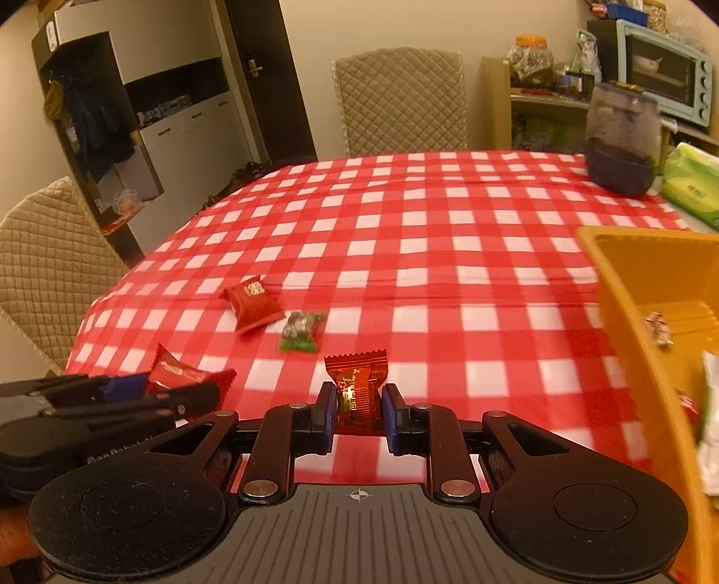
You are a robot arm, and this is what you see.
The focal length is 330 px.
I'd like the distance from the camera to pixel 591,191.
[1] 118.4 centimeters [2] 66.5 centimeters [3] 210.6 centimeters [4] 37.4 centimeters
4
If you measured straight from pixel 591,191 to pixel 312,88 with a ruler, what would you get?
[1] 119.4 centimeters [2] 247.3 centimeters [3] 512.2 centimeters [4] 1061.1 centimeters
1
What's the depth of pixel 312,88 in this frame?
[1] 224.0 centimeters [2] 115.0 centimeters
2
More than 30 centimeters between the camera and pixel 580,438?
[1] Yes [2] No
2
